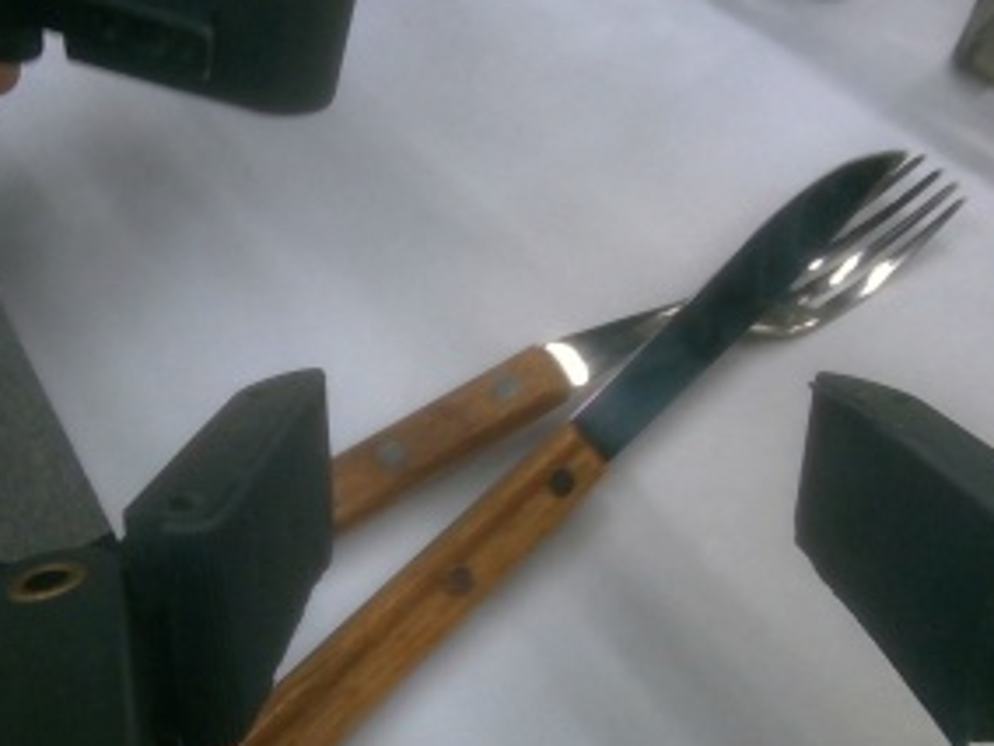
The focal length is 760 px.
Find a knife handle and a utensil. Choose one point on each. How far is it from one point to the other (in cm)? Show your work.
Knife handle: at (358, 663), depth ≈ 13.9 cm
Utensil: at (526, 387), depth ≈ 15.4 cm
Offset in the image plane ≈ 5.9 cm
Depth offset = 15.4 - 13.9 = 1.5 cm
Straight-line distance = √(offset in the image plane² + depth offset²) = √(5.9² + 1.5²) = 6.1 cm
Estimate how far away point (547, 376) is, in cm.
15.4
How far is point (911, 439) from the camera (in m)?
0.08
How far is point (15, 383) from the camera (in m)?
1.02
